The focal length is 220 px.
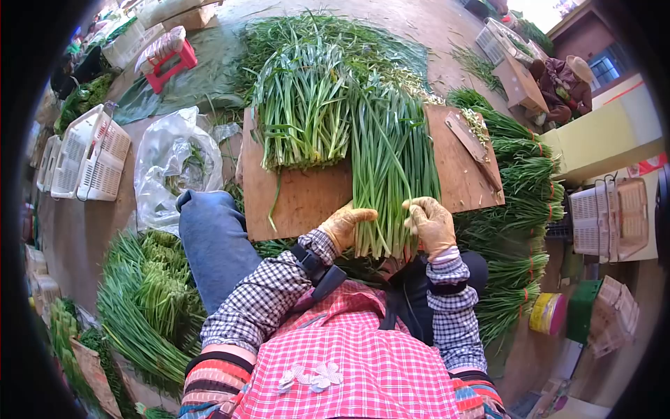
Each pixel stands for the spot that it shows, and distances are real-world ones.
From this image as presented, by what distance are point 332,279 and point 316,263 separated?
39 mm

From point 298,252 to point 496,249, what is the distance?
33.63 inches

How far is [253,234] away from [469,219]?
91.6 cm

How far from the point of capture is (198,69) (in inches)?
32.22

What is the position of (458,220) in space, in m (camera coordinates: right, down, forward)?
(0.548, 0.011, 0.938)

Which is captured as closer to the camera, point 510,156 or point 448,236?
point 448,236

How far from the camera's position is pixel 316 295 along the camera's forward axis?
1.158 feet

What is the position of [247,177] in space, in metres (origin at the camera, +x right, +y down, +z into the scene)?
(-0.220, -0.091, 0.438)

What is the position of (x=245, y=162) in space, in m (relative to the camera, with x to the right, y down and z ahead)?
(-0.232, -0.130, 0.445)

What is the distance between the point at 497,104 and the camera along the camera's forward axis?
1.240 meters

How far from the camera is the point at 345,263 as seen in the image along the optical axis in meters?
0.702

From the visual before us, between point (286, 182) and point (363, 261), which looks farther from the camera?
point (363, 261)

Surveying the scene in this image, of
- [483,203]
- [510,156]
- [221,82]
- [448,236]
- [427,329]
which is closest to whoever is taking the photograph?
[448,236]

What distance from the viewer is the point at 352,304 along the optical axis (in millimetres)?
381

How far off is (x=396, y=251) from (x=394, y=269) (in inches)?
15.68

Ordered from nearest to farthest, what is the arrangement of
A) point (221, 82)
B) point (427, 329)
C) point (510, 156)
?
point (427, 329) → point (510, 156) → point (221, 82)

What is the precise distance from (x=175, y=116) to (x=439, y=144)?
3.228ft

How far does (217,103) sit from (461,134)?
1054mm

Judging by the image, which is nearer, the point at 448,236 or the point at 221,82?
the point at 448,236

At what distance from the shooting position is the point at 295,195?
453 millimetres

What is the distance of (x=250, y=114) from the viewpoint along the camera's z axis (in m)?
0.443

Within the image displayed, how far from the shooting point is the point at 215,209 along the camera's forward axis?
336 millimetres

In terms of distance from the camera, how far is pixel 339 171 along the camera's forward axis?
0.476m
